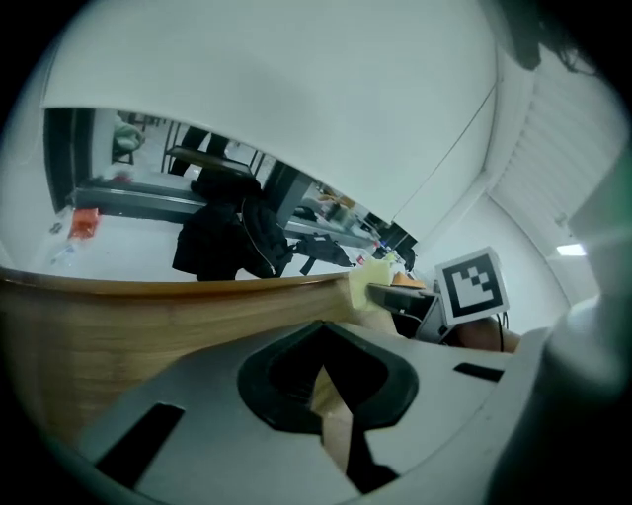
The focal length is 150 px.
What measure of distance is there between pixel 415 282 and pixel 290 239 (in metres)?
1.039

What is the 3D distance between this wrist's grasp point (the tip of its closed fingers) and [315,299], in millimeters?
100

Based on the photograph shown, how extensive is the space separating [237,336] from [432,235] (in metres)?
2.855

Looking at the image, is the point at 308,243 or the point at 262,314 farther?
the point at 308,243

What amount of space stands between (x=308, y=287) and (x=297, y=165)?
399 millimetres

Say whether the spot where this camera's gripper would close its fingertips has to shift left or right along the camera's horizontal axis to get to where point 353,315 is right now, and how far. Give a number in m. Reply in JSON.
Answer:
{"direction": "right", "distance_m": 0.045}

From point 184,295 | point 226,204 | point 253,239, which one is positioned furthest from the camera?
point 253,239

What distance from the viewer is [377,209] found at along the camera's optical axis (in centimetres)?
85.5

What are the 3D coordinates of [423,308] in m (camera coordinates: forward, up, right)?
(0.159, -0.071, 0.128)

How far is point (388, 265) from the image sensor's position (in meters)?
0.242

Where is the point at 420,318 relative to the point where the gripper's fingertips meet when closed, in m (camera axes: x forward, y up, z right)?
(0.053, -0.033, 0.121)

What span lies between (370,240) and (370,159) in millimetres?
1200

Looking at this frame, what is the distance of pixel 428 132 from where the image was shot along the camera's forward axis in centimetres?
55.6

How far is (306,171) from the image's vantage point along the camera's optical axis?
0.465 m

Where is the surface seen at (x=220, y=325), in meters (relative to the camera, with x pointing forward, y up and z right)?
(0.114, -0.068, -0.092)

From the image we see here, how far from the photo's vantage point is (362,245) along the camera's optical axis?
4.609 ft

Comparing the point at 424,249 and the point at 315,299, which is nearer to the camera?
the point at 315,299

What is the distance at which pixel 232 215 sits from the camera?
1.422 feet

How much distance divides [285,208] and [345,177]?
27.4 cm

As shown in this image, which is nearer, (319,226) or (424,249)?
(319,226)

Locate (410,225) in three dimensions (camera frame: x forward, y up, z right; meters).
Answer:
(1.367, 0.269, 0.909)

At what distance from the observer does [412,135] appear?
0.536 meters

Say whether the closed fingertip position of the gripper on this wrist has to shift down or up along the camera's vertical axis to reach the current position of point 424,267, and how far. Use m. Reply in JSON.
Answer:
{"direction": "down", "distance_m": 0.237}

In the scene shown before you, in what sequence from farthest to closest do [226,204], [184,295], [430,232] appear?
1. [430,232]
2. [226,204]
3. [184,295]

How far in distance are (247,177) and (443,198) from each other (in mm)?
1944

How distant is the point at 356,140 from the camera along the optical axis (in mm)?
457

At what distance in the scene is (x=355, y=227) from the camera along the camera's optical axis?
5.323 ft
